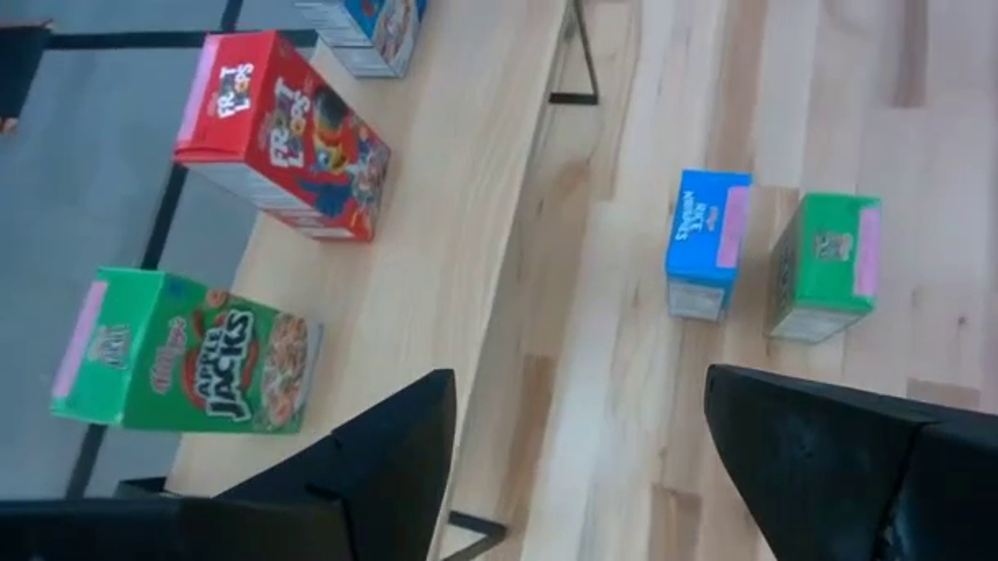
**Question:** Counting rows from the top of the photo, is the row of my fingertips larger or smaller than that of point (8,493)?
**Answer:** smaller

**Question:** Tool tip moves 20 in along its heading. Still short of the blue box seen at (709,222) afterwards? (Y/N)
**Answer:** N

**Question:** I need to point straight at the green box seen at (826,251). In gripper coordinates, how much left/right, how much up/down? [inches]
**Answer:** right: 6.4 in; down: 0.9 in

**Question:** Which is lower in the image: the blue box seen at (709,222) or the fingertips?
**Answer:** the fingertips

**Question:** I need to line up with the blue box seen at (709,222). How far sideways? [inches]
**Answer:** right: 4.0 in

